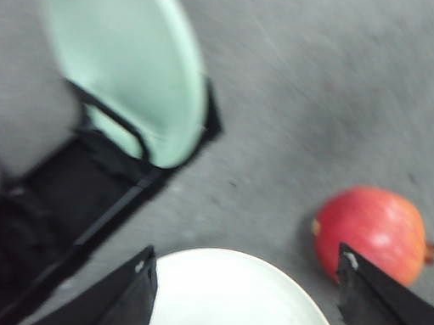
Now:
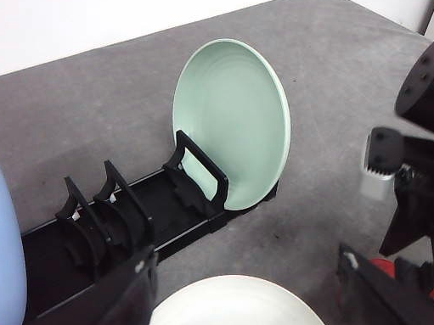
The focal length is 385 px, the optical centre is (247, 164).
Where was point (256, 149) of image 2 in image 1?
[170, 83]
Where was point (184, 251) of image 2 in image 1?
[121, 232]
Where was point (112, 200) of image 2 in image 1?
[17, 192]
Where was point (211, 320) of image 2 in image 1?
[165, 312]
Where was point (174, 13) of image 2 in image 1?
out of view
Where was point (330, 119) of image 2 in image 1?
[279, 12]
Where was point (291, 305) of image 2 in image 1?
[258, 272]
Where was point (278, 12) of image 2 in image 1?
out of view
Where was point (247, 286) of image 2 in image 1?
[199, 261]
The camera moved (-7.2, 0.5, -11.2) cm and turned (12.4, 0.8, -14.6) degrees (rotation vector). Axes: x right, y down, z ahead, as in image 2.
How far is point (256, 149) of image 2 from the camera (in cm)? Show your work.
In image 1: (170, 83)
Lens distortion: small
Corrected for the turn = (170, 83) rotated by (-12.4, -0.8, 14.6) degrees = (179, 150)
Shift in x = 179 − 256 = -77 px
Pixels from centre = 179 − 247 = -68 px
Depth = (focal length × move right − pixels from centre × move ahead) ÷ shift = (385 × (-7.2) − (-68) × (-11.2)) ÷ (-77) = (-2772 − 761.6) ÷ (-77) = -3533.6 ÷ (-77) = 45.9 cm
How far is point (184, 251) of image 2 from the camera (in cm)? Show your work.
In image 1: (121, 232)
Lens distortion: small
Corrected for the turn = (121, 232) rotated by (-12.4, -0.8, 14.6) degrees = (83, 284)
Shift in x = 83 − 184 = -101 px
Pixels from centre = 83 − 247 = -164 px
Depth = (focal length × move right − pixels from centre × move ahead) ÷ shift = (385 × (-7.2) − (-164) × (-11.2)) ÷ (-101) = (-2772 − 1836.8) ÷ (-101) = -4608.8 ÷ (-101) = 45.6 cm
